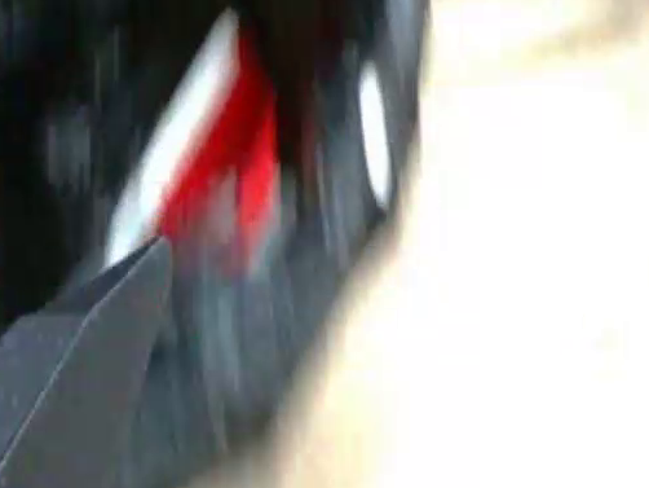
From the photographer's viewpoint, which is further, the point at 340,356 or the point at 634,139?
the point at 634,139

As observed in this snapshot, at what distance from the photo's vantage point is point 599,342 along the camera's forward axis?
0.567 m

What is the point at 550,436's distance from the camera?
0.506 metres

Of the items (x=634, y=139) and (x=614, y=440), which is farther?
(x=634, y=139)

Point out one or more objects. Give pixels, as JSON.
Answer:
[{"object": "red packet", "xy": [221, 161]}]

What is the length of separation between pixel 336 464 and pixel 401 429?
0.056 meters

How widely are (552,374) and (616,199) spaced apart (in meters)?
0.225

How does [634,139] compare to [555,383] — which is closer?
[555,383]

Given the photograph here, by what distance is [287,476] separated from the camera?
45.8 centimetres

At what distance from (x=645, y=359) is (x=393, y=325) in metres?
0.236

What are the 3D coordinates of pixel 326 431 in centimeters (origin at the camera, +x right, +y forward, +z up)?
(0.3, 48.0, -10.2)

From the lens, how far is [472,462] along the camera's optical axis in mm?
485

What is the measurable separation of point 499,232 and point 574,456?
0.186 m

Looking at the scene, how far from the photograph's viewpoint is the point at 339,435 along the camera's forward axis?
48.1 centimetres

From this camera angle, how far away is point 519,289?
1.927 feet

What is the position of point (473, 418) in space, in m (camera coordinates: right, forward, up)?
(0.118, 0.506, -0.103)

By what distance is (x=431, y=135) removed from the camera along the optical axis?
2.251 feet

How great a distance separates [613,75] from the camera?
0.827 metres
